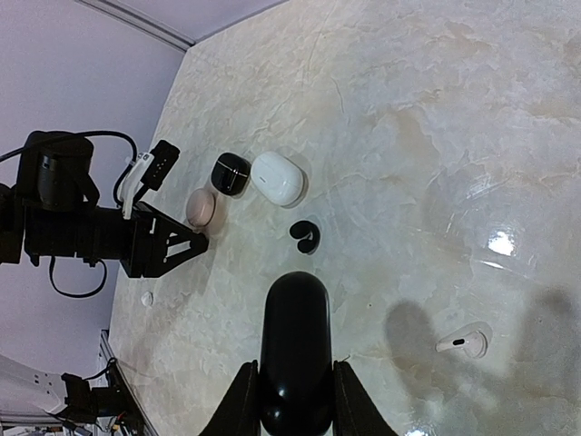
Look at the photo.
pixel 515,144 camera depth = 16.3 centimetres.
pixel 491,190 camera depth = 17.1 centimetres.
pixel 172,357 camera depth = 38.5 centimetres.
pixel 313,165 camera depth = 27.9 centimetres.
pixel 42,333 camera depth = 52.4 centimetres.
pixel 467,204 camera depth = 18.1 centimetres.
